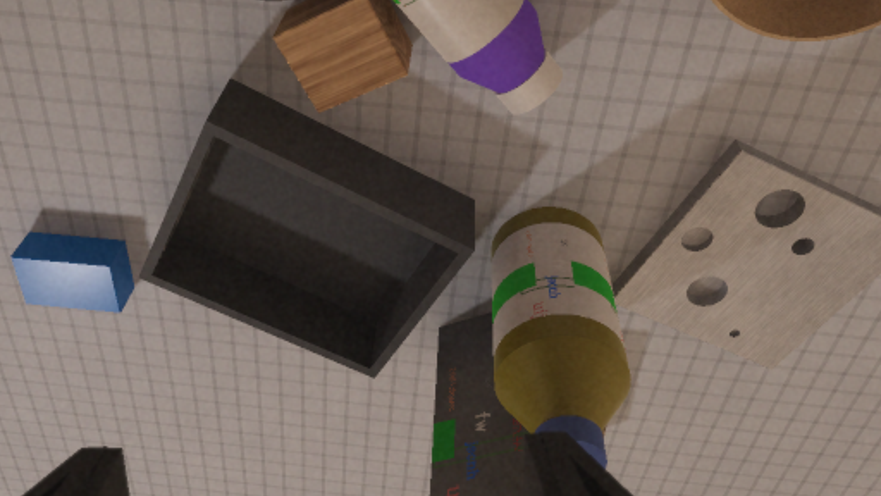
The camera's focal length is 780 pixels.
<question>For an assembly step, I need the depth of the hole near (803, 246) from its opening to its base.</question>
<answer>0.9 cm</answer>
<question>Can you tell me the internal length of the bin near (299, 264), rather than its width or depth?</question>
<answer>13.4 cm</answer>
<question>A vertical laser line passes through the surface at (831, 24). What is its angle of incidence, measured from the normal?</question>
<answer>67°</answer>
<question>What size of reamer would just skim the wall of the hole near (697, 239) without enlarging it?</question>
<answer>1.6 cm</answer>
